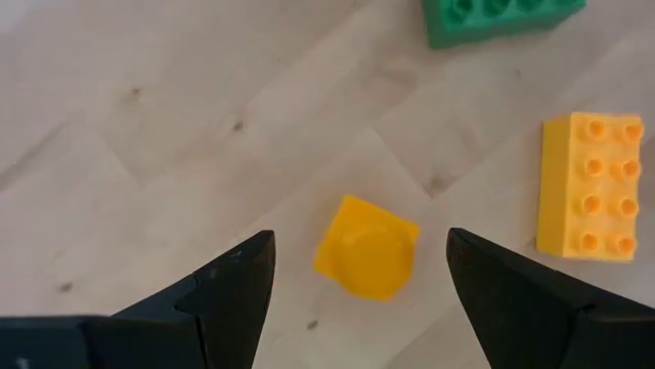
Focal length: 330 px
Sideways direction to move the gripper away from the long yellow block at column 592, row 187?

Left

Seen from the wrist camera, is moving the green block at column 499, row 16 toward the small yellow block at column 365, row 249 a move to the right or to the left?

Left

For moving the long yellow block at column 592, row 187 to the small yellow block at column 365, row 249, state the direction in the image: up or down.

Down

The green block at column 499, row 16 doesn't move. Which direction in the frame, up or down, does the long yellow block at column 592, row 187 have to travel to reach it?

Up

